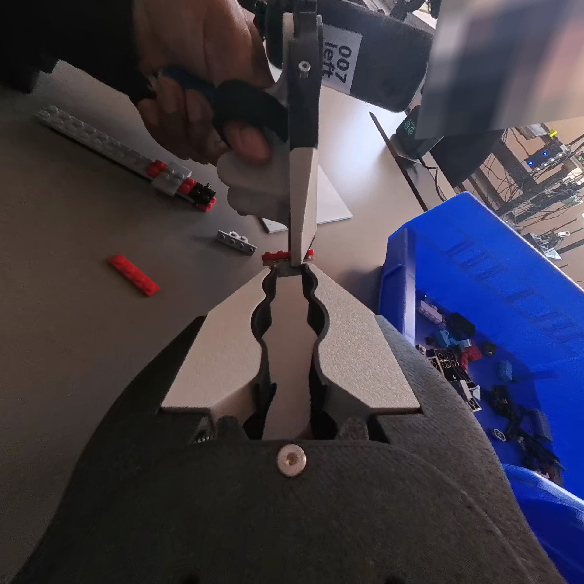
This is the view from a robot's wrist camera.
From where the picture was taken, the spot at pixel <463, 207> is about 21.7 centimetres away.
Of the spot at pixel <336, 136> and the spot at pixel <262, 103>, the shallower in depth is the spot at pixel <262, 103>.
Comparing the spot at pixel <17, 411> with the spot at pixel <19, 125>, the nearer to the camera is the spot at pixel <17, 411>.
